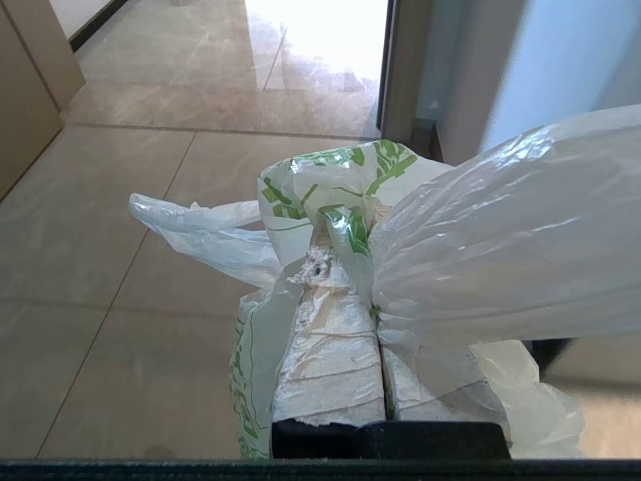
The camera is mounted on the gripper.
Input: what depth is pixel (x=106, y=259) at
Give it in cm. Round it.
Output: 96
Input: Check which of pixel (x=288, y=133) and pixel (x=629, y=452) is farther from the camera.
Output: pixel (x=288, y=133)
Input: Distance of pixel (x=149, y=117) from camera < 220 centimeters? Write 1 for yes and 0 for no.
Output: 1
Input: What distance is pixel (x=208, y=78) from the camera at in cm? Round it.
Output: 149
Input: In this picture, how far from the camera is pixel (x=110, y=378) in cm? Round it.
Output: 78
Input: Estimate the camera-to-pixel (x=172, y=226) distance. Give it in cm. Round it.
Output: 19
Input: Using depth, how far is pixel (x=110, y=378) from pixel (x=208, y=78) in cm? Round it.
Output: 107
